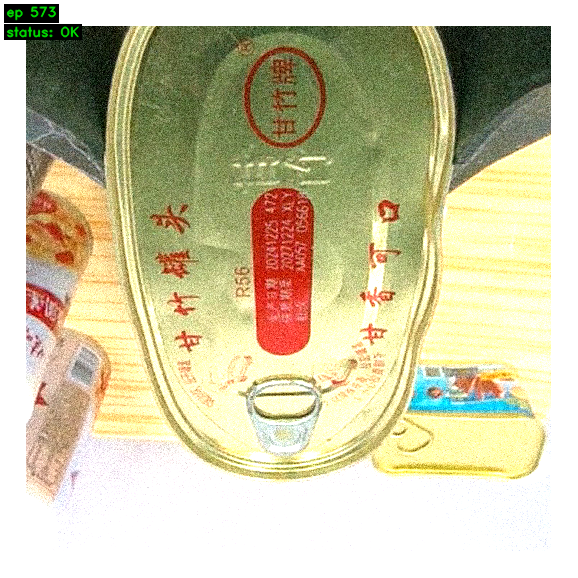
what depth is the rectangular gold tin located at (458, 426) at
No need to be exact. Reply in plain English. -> The camera is 33 cm from the rectangular gold tin located at (458, 426).
